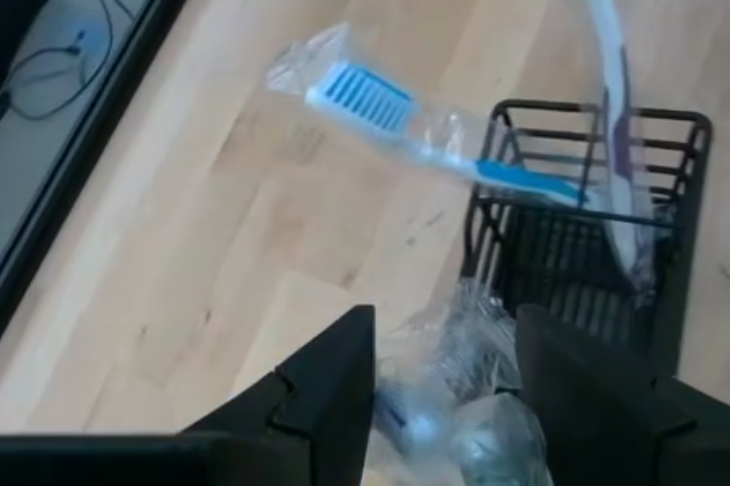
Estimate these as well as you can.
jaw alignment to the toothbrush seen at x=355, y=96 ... left 21 mm, then up 41 mm
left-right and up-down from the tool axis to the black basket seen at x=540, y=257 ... right 65 mm, then down 51 mm
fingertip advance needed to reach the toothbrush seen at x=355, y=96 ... 46 mm
